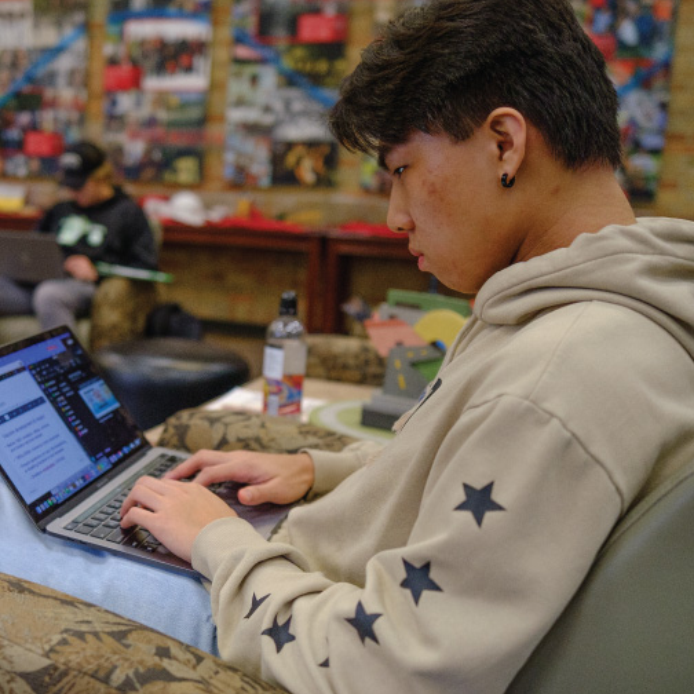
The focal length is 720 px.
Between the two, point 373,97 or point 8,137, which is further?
point 8,137

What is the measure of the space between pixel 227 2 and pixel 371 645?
17.9ft

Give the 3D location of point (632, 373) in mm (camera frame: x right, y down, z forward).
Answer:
(232, 22, 581)

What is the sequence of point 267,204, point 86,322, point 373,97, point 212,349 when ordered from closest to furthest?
point 373,97 < point 212,349 < point 86,322 < point 267,204

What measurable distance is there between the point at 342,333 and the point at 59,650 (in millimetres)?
4012

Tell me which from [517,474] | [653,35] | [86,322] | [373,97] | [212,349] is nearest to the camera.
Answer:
[517,474]

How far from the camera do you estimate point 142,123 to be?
5460 millimetres

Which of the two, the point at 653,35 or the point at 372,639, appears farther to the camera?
the point at 653,35

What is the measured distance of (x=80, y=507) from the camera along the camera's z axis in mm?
1028

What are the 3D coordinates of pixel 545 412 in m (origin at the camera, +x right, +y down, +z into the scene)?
(0.15, 0.05, 0.56)

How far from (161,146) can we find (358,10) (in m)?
1.75

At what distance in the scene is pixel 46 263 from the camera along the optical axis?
3.39 m

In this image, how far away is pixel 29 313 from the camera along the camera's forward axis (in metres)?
3.52

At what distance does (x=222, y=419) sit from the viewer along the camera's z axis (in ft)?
4.51

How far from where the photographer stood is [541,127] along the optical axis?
69 centimetres

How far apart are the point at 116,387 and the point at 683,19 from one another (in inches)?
157

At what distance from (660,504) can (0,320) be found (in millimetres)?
3458

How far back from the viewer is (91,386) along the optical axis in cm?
121

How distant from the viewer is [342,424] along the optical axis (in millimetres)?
1652

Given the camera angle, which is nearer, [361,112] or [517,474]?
[517,474]

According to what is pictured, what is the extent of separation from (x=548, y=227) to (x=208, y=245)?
4.77 metres

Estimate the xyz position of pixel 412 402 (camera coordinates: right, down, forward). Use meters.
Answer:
(0.15, 0.12, 1.60)

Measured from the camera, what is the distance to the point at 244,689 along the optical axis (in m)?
0.63
